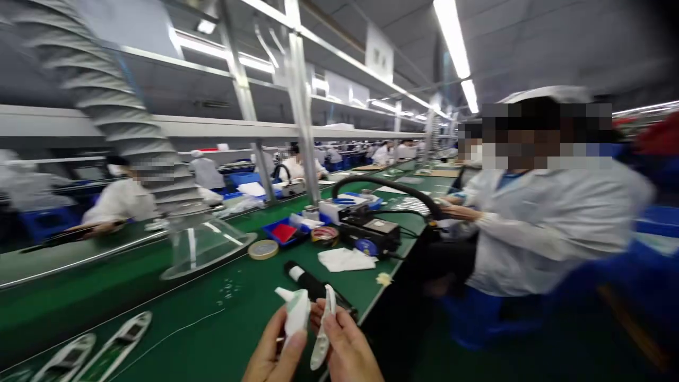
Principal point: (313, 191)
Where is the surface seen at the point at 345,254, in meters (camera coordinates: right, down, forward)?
(0.091, 0.234, 0.465)

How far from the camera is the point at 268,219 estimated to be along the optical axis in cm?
86.1

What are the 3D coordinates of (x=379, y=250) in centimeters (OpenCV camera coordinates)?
(17.5, 20.6, 43.6)

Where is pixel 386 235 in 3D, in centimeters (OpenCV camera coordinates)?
(19.1, 15.3, 43.2)

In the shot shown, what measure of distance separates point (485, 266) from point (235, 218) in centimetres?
109.4

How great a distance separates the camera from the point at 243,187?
1136mm

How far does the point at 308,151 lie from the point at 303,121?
5.13 inches

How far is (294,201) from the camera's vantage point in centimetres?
116.3

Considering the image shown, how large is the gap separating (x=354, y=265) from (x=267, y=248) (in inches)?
10.16

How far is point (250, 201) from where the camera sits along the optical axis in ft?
3.073

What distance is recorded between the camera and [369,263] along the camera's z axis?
0.420 metres

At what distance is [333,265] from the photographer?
0.424 metres

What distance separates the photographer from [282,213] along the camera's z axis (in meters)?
0.946

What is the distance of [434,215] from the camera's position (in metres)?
0.486

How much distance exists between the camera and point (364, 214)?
47.6 centimetres
